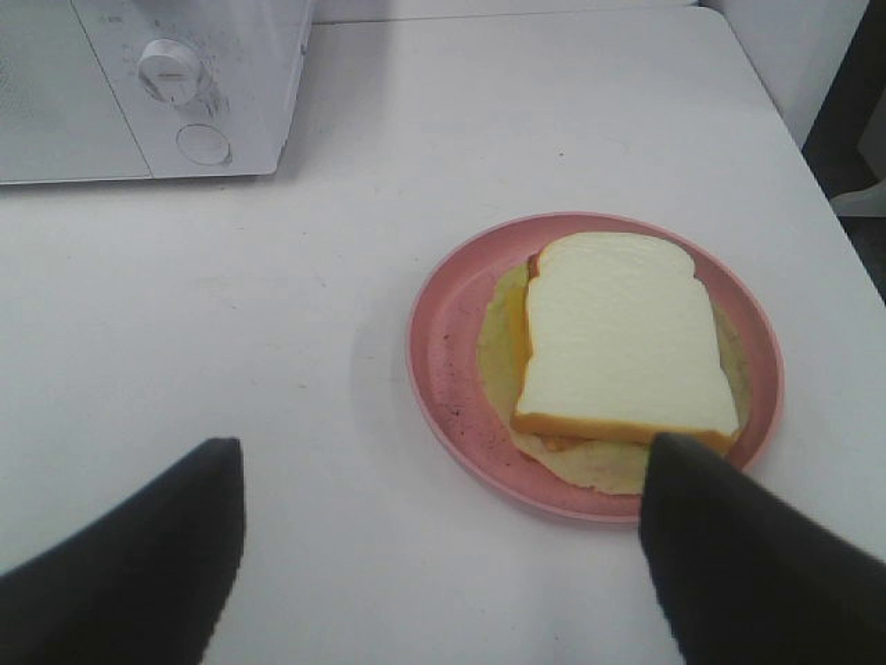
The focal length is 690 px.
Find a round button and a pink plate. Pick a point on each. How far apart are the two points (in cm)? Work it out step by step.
Round button: at (201, 144), depth ≈ 49.5 cm
Pink plate: at (457, 291), depth ≈ 44.3 cm
Offset across the image ≈ 21.0 cm
Depth offset = 49.5 - 44.3 = 5.2 cm
Total distance = sqrt(offset across the image^2 + depth offset^2) = sqrt(21.0^2 + 5.2^2) = 21.6 cm
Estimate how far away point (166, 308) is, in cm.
46.0
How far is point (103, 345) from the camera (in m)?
0.442
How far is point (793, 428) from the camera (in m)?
0.389
